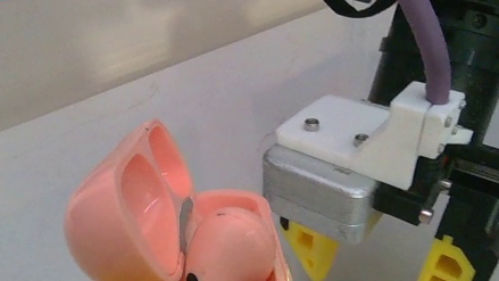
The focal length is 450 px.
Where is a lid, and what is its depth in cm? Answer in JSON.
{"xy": [123, 216], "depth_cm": 6.2}
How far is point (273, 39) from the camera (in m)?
0.661
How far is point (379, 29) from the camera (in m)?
0.657
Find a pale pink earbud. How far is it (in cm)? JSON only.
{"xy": [231, 253], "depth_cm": 7.1}
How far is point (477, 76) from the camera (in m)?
0.189
